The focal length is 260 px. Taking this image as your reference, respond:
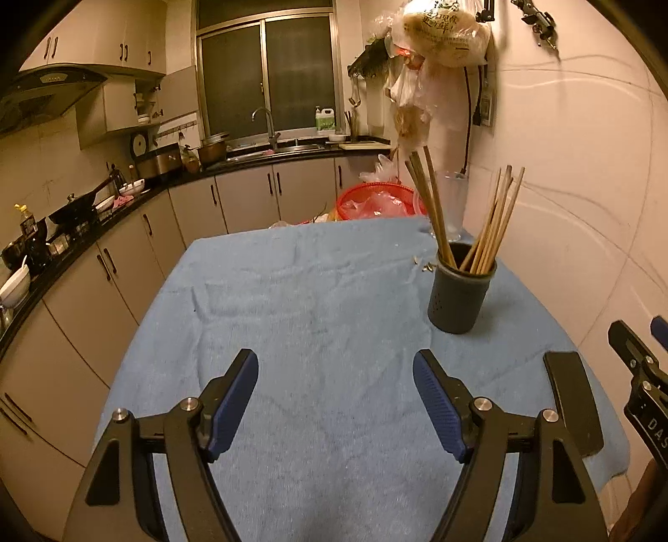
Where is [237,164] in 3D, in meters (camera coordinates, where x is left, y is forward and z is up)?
(0.572, 1.327, 0.728)

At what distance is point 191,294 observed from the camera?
41.3 centimetres

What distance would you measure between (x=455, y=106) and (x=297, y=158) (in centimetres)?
99.4

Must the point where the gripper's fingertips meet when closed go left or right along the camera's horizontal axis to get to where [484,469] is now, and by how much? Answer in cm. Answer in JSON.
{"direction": "right", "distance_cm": 4.0}

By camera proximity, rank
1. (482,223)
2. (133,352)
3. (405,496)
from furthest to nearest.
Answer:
(482,223) → (133,352) → (405,496)

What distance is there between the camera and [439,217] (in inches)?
11.00

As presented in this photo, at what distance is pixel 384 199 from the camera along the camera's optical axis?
0.870 metres

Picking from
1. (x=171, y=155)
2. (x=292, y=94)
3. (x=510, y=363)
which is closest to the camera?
(x=510, y=363)

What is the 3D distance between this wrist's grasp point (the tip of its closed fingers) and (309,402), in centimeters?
15.2

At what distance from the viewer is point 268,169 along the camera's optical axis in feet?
4.451

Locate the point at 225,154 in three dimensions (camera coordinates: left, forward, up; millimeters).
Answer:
(817, 1629, 1000)

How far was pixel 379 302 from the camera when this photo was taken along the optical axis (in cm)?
37.8

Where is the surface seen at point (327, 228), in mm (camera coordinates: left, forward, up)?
(14, 596, 137)

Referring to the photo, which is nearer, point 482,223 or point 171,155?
point 482,223

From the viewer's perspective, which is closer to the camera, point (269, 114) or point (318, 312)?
point (318, 312)

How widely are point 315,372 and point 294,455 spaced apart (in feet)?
0.336

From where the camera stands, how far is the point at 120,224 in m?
0.875

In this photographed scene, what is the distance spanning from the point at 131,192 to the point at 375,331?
1578 mm

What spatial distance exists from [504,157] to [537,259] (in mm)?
268

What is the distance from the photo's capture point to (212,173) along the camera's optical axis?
52.07 inches

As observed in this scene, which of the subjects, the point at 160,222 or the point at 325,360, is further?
the point at 160,222

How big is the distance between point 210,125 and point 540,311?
231.4 cm

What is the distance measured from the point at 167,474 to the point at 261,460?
10.9 cm

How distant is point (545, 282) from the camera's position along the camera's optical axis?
42.8 centimetres

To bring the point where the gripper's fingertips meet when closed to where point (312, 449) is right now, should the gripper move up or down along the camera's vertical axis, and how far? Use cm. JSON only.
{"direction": "down", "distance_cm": 12.0}

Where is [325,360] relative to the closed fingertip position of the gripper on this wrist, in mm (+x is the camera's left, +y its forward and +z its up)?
(9, 167, -54)

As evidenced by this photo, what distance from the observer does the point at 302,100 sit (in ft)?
5.313
